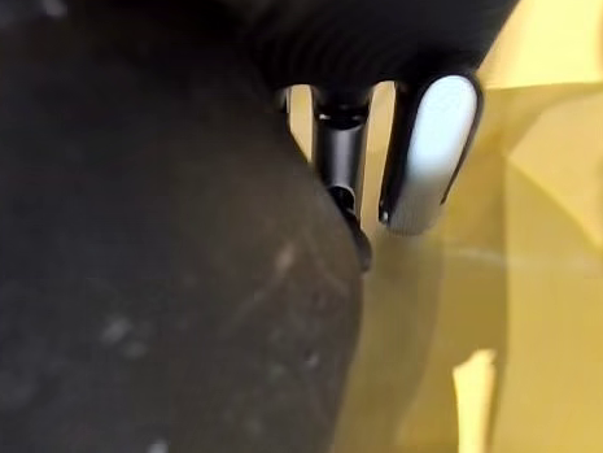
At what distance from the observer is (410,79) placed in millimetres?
86

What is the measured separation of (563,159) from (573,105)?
26mm

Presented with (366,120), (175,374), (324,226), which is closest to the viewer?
(175,374)

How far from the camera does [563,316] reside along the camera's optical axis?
125 millimetres

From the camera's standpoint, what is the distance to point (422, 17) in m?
0.071

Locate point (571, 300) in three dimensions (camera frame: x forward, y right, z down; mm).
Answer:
(127, 86, 24)

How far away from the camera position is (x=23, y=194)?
0.041 m

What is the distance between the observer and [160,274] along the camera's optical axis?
0.047 meters

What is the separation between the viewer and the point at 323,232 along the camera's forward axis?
0.226ft

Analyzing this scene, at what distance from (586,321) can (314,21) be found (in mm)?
119

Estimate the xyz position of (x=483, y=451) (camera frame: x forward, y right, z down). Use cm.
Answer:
(11.7, 5.6, 6.9)

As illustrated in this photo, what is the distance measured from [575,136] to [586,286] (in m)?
0.057

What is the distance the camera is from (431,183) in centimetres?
10.3

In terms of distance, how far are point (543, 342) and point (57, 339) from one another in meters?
0.133

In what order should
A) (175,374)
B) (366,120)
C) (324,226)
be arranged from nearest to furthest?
(175,374), (324,226), (366,120)

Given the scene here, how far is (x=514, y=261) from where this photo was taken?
0.141 metres

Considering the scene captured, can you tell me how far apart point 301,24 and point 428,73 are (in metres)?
0.031

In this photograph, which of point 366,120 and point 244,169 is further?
point 366,120

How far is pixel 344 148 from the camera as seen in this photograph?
11.5 cm

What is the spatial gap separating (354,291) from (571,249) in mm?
101

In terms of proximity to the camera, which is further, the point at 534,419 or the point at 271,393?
the point at 534,419

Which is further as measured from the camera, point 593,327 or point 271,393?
point 593,327

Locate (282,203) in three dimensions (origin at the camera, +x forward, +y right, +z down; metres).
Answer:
(0.062, -0.003, -0.003)
